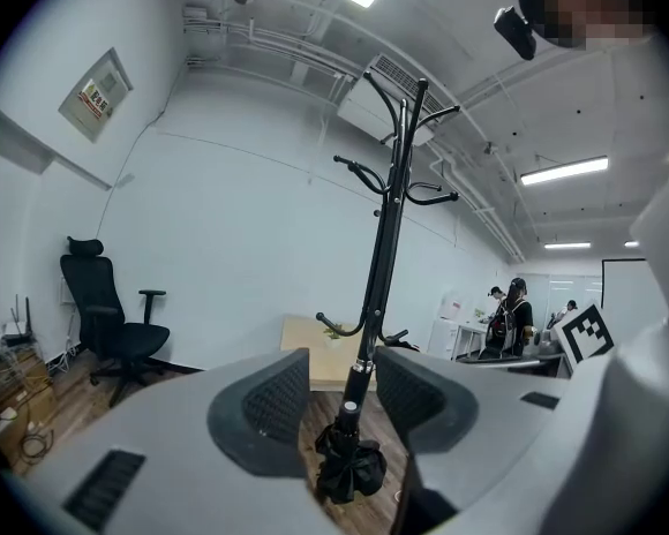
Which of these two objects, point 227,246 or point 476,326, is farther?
point 476,326

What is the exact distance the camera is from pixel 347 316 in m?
1.770

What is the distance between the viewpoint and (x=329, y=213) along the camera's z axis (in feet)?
5.462

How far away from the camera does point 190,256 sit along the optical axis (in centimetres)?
118.5

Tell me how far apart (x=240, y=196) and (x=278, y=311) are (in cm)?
106.1

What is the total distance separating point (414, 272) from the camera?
85.09 inches

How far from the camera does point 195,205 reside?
46.44 inches

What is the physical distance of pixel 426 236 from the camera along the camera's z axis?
7.389ft

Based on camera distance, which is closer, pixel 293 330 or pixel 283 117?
pixel 293 330

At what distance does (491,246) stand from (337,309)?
168.48 inches

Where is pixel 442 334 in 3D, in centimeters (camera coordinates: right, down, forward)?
(156.1, 99.3, 219.9)

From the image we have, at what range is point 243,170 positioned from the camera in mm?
1328

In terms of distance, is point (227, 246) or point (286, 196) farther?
point (286, 196)

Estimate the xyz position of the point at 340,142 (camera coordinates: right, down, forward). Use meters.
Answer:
(0.063, -1.398, 1.689)

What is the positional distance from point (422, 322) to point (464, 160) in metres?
2.434

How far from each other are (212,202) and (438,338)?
10.376 ft

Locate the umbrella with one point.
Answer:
[352,465]

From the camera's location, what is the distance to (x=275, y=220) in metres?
1.462
